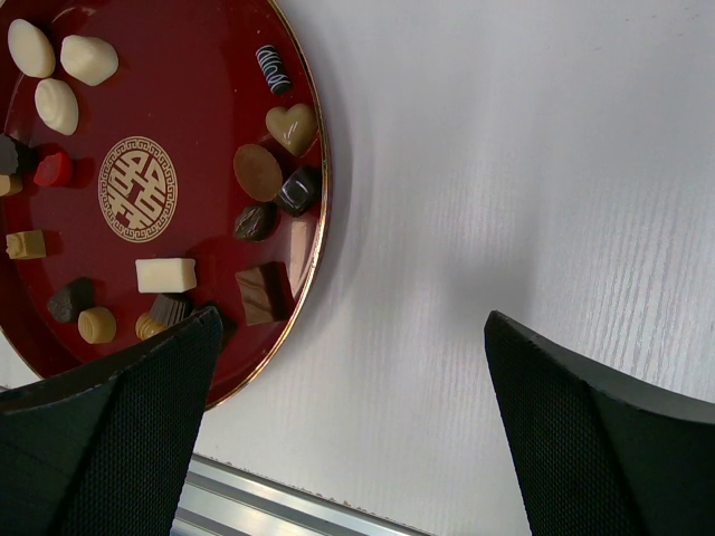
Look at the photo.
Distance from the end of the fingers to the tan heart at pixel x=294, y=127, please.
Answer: roughly 13.1 cm
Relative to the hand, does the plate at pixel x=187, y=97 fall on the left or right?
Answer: I'd say left.
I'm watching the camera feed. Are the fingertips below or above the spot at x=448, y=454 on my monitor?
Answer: The fingertips appear above the spot at x=448, y=454 in the photo.
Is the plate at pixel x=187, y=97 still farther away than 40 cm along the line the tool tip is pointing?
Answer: No
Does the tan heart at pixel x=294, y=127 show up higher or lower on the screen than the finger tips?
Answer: The tan heart at pixel x=294, y=127 is higher in the image.
